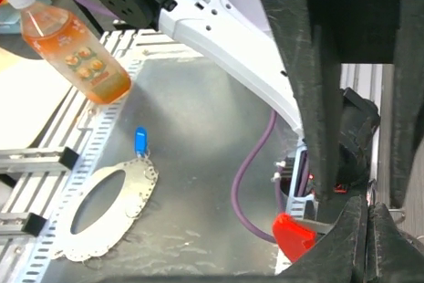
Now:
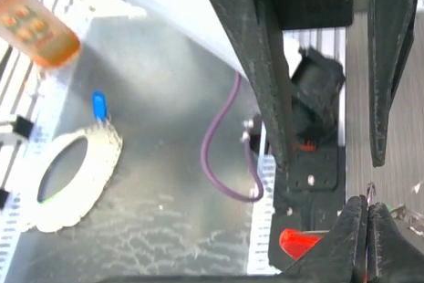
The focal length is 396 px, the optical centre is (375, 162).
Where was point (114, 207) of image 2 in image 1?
[142, 241]
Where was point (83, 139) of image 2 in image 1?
[121, 172]
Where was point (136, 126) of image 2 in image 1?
[172, 162]
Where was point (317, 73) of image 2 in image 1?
[354, 114]
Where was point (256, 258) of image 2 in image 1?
out of view
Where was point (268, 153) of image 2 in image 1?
[298, 195]
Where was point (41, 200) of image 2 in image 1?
[74, 230]
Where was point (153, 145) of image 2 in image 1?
[186, 181]
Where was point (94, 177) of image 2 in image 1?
[126, 209]
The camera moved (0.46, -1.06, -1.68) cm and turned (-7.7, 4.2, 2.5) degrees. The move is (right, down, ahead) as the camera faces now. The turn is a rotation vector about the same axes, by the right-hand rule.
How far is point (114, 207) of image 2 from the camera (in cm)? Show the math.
Match in image 1: (142, 241)
Lens distortion: small
Corrected for the turn = (142, 241) rotated by (7.7, -4.2, -2.5) degrees = (109, 200)
Shift in y = 200 - 207 = -7 px, too small to triangulate
Depth ≈ 55.8 cm
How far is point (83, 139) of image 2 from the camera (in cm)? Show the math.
Match in image 1: (121, 172)
Lens distortion: too large to triangulate
Depth ≈ 60.3 cm
